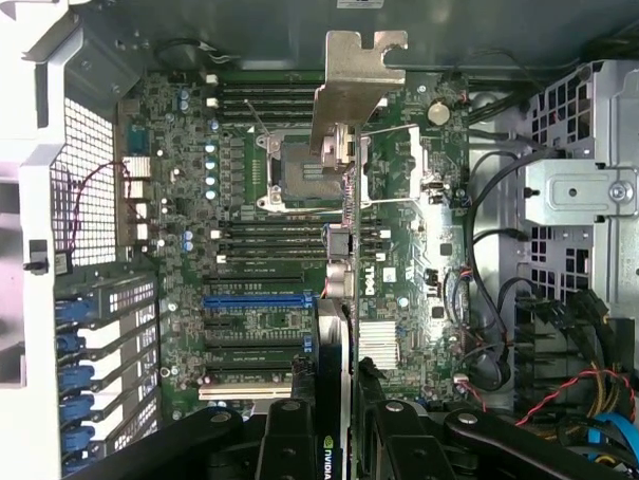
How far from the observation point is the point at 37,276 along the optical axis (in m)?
0.224

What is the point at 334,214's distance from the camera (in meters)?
0.377

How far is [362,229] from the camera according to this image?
37.8cm

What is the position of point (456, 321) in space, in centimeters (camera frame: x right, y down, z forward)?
(12.6, 7.5, 38.2)

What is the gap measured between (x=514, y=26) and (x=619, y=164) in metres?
0.128

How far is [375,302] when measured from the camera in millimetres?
381

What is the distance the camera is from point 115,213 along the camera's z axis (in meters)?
0.336

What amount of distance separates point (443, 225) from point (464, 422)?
0.989ft

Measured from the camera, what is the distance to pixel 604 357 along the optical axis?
303mm

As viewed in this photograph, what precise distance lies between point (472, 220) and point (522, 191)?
0.237 feet

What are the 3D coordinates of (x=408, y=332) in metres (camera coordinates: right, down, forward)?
(0.082, 0.085, 0.382)

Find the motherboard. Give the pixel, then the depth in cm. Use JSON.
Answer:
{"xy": [412, 307], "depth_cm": 38.2}

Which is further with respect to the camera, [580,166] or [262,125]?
[262,125]

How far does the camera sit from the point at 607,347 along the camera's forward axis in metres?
0.301

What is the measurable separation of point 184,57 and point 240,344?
0.251m

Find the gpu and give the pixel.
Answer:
[336,391]

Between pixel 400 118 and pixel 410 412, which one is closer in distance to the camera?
pixel 410 412

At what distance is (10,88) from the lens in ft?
1.266

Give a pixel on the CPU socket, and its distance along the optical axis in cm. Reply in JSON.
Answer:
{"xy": [285, 169], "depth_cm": 37.5}
